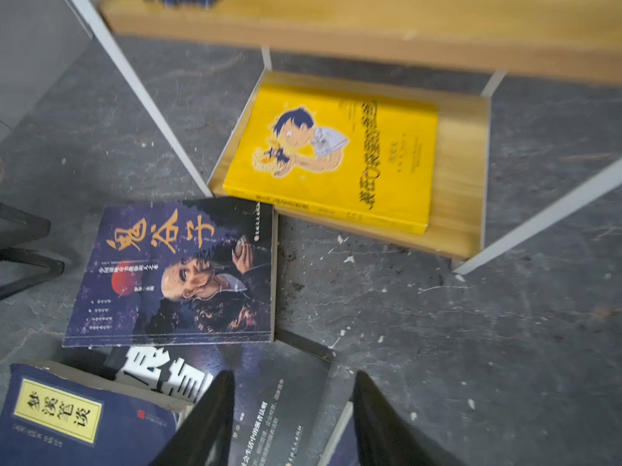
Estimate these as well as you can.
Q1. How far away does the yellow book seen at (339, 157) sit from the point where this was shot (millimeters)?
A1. 282 mm

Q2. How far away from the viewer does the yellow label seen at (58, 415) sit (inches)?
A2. 8.6 in

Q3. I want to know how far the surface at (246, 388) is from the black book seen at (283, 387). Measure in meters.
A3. 0.034 m

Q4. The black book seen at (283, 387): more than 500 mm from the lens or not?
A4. no

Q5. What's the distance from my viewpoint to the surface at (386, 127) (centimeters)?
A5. 29.2 cm

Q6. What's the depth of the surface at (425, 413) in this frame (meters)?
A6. 0.234 m

